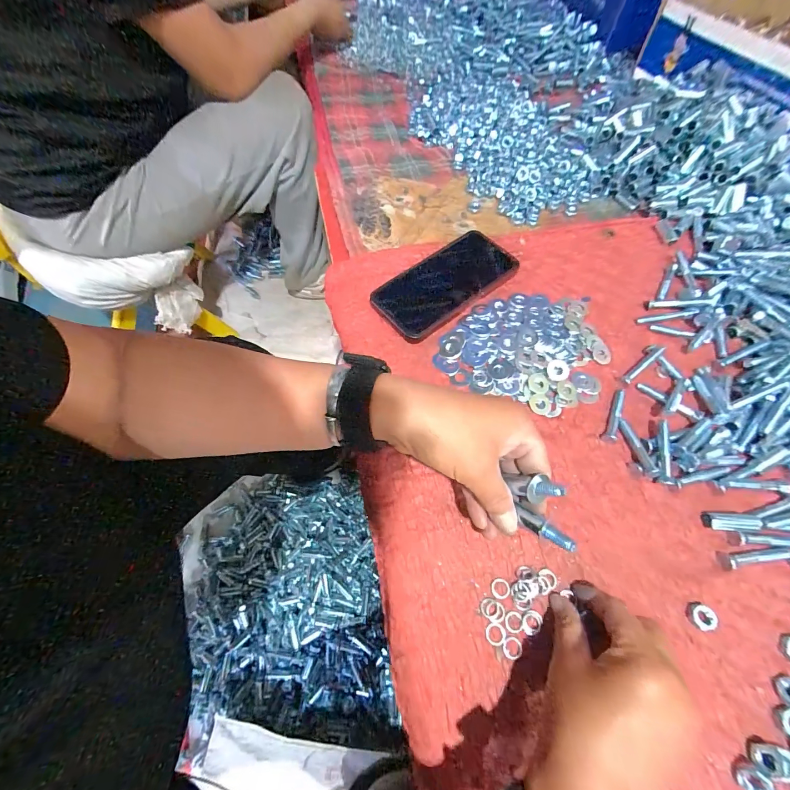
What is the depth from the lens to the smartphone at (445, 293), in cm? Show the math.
Opposite edges: (388, 322), (499, 245)
Physical size across the line of sight: about 15.3 cm
Apparent size = sqrt((499 - 388)^2 + (322 - 245)^2) = 135 px
Focal length: about 360 px
Distance = focal length * physical size / apparent size = 360 * 15.3 / 135 = 40.8 cm
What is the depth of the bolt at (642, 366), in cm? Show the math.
Opposite edges: (624, 382), (660, 346)
Physical size across the line of sight: about 5.2 cm
Apparent size = sqrt((660 - 624)^2 + (382 - 346)^2) = 51 px
Distance = focal length * physical size / apparent size = 360 * 5.2 / 51 = 36.7 cm
